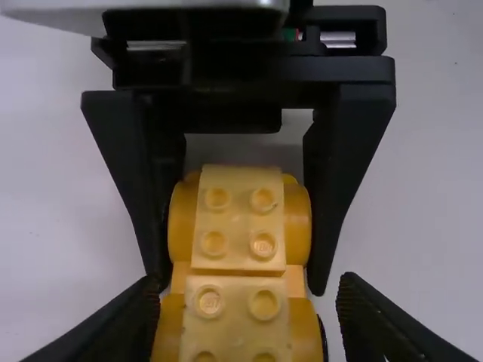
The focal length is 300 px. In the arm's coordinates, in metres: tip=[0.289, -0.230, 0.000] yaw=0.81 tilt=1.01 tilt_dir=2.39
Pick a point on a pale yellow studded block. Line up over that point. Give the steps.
Pale yellow studded block: pixel (235, 316)
Spot straight below the gripper: (249, 290)
Error right in the picture ≈ -0.004 m
Error up in the picture ≈ -0.008 m
Picture right, in the arm's axes = (cos(yaw), sin(yaw)) = (cos(0.81), sin(0.81)) = (0.689, 0.724)
Picture up, in the arm's axes = (-sin(yaw), cos(yaw)) = (-0.724, 0.689)
Move = error right · picture right + error up · picture up = -0.004 · (0.689, 0.724) + (-0.008) · (-0.724, 0.689) = (0.003, -0.008) m
New position = tip + move = (0.289, -0.230) + (0.003, -0.008) = (0.292, -0.238) m
Distance to move = √(0.003² + (-0.008)²) = 0.009 m
Lined up before moving (within 0.02 m)? 0.009 < 0.02, so yes
